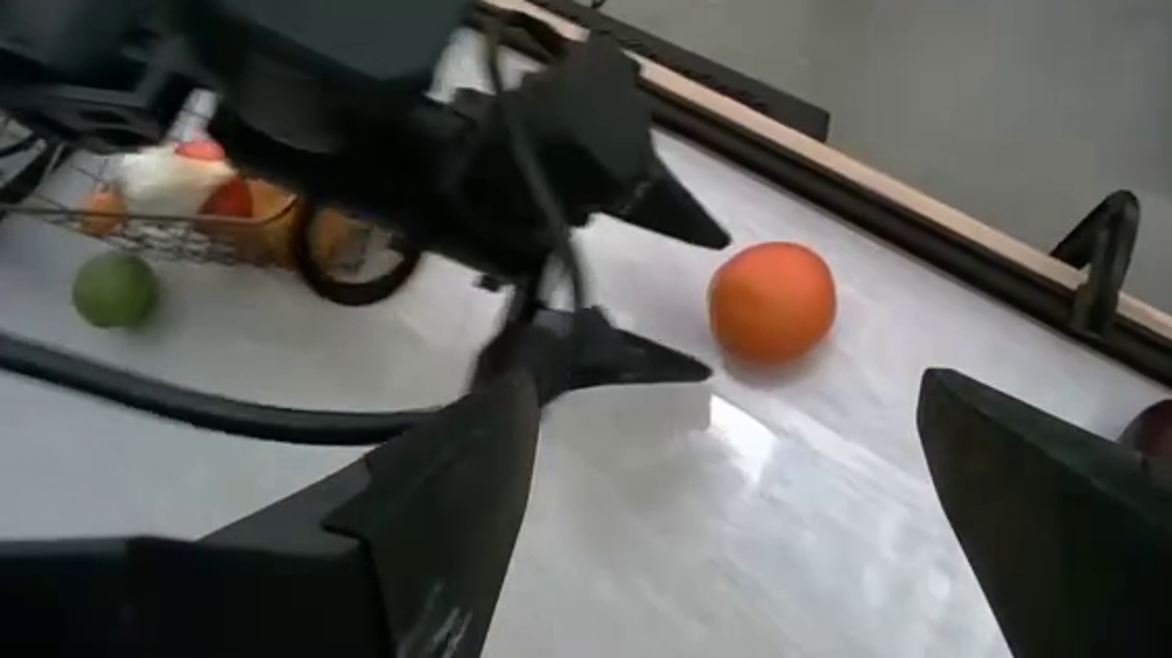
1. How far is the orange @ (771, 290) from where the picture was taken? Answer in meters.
0.40
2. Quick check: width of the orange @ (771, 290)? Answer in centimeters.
7
